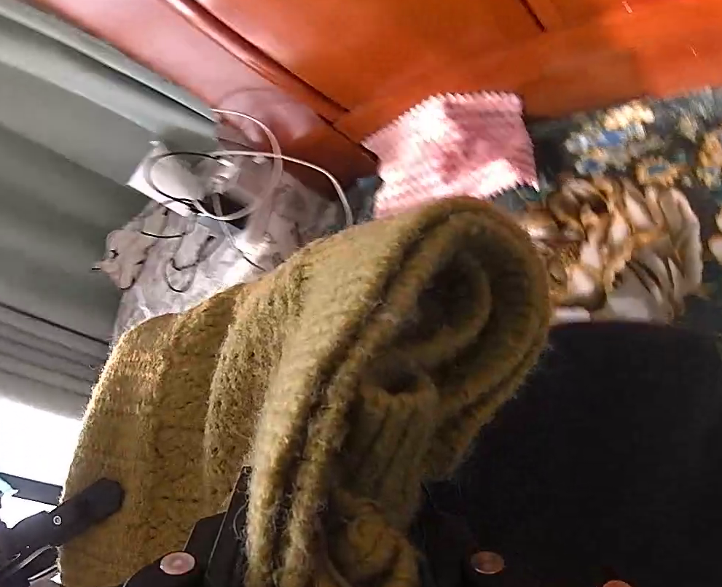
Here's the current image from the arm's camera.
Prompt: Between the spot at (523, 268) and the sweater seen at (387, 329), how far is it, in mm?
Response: ~35 millimetres

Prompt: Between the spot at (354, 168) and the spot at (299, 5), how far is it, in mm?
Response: ~277 millimetres

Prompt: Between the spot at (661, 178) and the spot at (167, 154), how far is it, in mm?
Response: ~809 millimetres

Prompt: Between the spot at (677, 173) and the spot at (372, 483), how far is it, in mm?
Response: ~443 millimetres

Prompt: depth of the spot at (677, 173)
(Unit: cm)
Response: The camera is 35.1 centimetres from the spot at (677, 173).

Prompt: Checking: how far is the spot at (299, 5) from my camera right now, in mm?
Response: Depth: 391 millimetres.

